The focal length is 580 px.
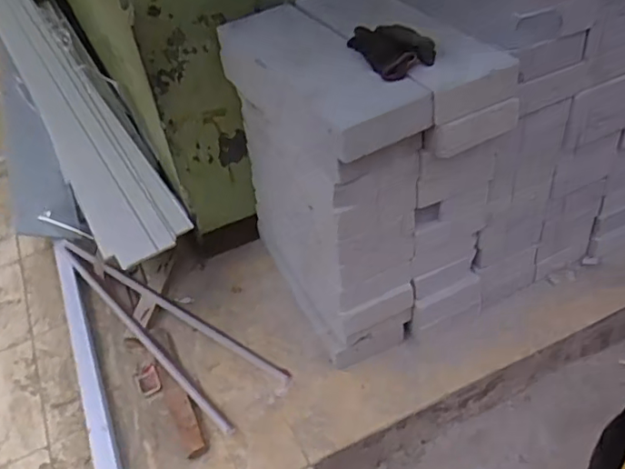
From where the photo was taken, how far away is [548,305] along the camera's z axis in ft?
5.40

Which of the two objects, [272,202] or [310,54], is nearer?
[310,54]

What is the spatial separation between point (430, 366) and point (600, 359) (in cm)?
52.4

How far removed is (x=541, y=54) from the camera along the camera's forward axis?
3.958 feet

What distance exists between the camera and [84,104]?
213.2cm

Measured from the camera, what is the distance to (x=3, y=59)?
250.9cm

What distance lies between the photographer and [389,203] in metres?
1.25

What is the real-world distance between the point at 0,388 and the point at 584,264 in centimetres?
170.6

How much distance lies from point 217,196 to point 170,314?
372 millimetres

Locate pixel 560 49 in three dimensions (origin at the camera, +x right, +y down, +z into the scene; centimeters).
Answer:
(52.2, -38.9, 123.0)

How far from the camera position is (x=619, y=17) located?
1.26 m

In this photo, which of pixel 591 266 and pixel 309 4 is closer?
pixel 309 4

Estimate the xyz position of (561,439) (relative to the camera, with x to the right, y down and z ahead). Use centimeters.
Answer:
(67.1, 55.1, 157.1)

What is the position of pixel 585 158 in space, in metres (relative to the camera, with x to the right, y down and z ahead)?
(0.713, -0.198, 1.525)

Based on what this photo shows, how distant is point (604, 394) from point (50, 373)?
1.55 meters

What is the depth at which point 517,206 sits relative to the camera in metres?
1.50

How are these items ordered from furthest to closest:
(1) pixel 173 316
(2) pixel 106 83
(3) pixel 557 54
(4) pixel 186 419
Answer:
(2) pixel 106 83, (1) pixel 173 316, (4) pixel 186 419, (3) pixel 557 54

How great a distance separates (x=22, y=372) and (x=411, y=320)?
1085mm

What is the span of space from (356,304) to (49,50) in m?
1.80

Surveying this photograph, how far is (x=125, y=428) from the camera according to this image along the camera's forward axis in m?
1.46

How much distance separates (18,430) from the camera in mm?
1489

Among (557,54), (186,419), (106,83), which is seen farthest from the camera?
(106,83)

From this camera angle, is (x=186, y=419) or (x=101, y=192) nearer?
(x=186, y=419)
